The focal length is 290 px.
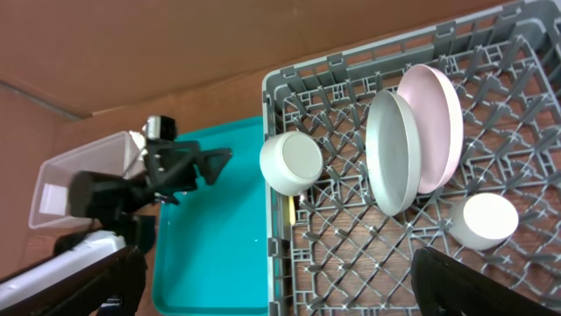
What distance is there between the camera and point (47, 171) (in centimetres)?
77.9

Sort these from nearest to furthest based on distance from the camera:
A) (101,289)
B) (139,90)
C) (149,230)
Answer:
(101,289) → (149,230) → (139,90)

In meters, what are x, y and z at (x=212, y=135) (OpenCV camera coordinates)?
(-0.163, -0.052, 0.709)

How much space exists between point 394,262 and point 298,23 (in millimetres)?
495

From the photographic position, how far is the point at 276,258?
470mm

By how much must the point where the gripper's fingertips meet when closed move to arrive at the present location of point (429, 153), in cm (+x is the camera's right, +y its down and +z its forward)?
(22.1, -4.0, 31.7)

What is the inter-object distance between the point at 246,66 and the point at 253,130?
178mm

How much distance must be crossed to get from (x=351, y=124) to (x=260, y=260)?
1.068 ft

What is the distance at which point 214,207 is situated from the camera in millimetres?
639

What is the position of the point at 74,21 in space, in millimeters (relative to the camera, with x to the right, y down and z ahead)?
(-431, -285, 595)

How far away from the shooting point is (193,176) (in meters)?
0.493

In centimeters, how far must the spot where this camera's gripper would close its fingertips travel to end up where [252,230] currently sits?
50.8

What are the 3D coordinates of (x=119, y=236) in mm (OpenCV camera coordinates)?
(-248, 125, 442)

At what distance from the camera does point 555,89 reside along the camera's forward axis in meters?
0.453

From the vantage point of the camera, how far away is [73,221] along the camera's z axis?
2.331ft

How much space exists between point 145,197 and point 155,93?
467mm

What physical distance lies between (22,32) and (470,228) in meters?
0.930

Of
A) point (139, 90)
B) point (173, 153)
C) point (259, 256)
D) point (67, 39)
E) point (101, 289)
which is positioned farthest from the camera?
point (139, 90)

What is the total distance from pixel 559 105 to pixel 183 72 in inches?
30.31

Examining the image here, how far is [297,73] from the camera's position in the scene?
575 millimetres

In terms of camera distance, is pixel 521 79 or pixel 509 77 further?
pixel 509 77

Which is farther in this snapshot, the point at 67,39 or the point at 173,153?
the point at 67,39

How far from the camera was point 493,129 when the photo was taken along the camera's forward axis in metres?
0.471

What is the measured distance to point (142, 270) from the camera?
95mm

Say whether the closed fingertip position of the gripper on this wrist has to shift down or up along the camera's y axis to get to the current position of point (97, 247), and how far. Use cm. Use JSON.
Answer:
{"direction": "down", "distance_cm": 9.9}

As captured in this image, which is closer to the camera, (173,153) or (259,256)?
(173,153)

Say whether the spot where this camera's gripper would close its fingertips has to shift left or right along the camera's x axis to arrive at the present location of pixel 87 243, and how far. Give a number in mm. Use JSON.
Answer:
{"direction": "left", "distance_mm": 280}
